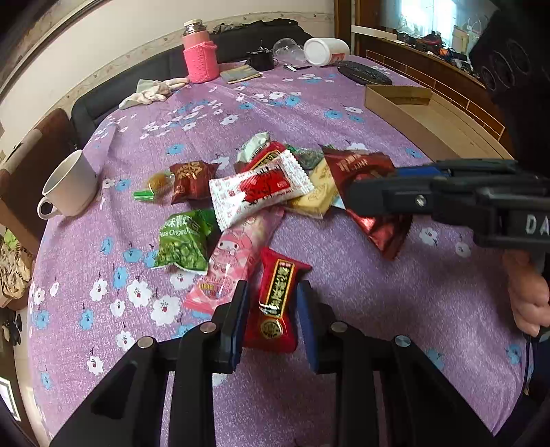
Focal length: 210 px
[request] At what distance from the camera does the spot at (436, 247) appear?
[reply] roughly 0.143 m
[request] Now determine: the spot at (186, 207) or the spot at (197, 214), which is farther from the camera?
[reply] the spot at (186, 207)
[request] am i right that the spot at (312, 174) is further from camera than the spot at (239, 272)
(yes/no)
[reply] yes
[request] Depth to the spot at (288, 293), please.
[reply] roughly 0.122 m
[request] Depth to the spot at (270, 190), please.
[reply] roughly 0.147 m
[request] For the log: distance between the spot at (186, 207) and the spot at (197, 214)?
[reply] roughly 0.052 m
